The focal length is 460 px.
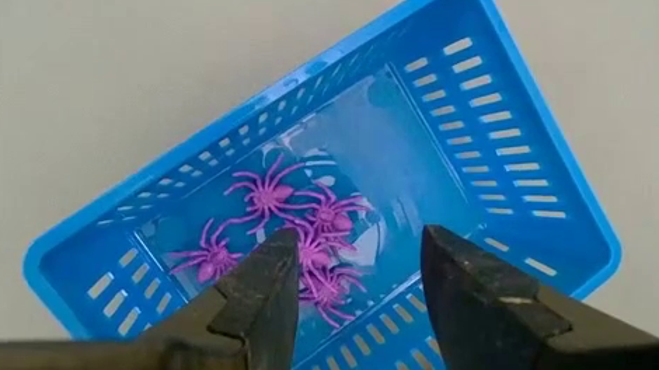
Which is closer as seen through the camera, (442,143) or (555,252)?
(555,252)

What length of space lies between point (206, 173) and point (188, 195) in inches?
0.51

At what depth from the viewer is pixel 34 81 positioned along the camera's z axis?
0.159 m

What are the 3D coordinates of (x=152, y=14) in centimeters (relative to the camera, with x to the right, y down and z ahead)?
(-6.7, -6.4, 16.6)

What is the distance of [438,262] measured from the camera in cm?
9.3

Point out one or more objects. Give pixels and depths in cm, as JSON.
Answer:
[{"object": "blue tray", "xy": [520, 180], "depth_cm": 17.0}]

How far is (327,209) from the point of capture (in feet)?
0.610

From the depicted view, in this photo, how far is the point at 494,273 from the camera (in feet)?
0.261

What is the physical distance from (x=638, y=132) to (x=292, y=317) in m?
0.209

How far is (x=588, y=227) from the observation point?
0.514 feet

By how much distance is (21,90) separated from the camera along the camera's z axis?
158 mm

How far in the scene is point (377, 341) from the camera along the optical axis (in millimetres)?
180

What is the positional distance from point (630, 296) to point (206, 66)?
0.227 meters

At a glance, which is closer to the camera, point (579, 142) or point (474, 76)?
point (474, 76)

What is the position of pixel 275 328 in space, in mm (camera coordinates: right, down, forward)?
(-9, 24, 76)

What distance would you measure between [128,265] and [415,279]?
4.54 inches

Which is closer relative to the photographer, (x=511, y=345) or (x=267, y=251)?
(x=511, y=345)

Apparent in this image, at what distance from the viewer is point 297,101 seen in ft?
0.501
